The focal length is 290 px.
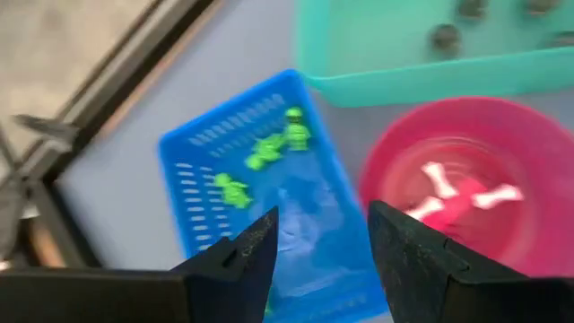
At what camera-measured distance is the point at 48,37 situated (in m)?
1.575

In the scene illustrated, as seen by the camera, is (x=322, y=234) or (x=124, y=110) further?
(x=124, y=110)

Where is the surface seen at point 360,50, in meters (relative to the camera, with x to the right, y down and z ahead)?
(0.058, -0.094, 0.238)

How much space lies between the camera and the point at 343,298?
18.7 centimetres

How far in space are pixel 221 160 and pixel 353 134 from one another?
0.111 m

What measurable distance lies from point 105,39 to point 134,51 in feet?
4.890

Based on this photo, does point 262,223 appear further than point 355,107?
No

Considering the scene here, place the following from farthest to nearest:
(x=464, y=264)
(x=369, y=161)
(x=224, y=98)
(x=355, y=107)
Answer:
(x=224, y=98) > (x=355, y=107) > (x=369, y=161) > (x=464, y=264)

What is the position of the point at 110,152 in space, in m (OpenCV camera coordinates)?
(-0.180, -0.012, 0.291)

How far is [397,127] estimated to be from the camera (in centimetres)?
17.7

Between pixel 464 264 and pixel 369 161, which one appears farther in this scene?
pixel 369 161

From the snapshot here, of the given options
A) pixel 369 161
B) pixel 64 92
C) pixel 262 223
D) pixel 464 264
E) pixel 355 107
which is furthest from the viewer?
pixel 64 92

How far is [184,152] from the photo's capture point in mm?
217

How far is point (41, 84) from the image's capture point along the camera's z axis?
151.8cm

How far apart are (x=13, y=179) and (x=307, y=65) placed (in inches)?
12.64

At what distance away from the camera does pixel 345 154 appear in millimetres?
225

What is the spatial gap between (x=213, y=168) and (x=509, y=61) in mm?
210

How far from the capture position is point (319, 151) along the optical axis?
21.9 cm

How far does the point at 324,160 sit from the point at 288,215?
0.052m

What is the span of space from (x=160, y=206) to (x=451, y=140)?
0.796 ft

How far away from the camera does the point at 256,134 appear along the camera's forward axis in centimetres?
23.0

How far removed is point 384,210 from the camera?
0.314 feet

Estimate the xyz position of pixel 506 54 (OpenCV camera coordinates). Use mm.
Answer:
(155, -79, 205)
